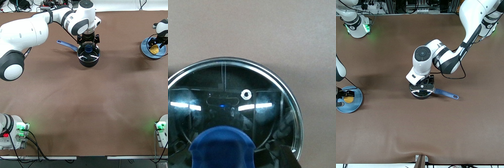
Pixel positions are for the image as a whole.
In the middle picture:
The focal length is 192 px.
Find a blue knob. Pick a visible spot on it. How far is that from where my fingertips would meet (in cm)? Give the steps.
Where the fingertips would meet: at (223, 156), depth: about 16.4 cm
Blue knob: at (222, 158), depth: about 16.5 cm
Ahead = object depth - fingertip depth = 16.5 - 16.4 = 0.1 cm
Right of the fingertips: about -0.1 cm
Down from the fingertips: about 0.2 cm
Total distance = sqrt(ahead^2 + right^2 + down^2) = sqrt(0.1^2 + (-0.1)^2 + 0.2^2) = 0.2 cm
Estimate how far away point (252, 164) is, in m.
0.163
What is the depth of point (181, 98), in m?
0.213
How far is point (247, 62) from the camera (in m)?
0.199
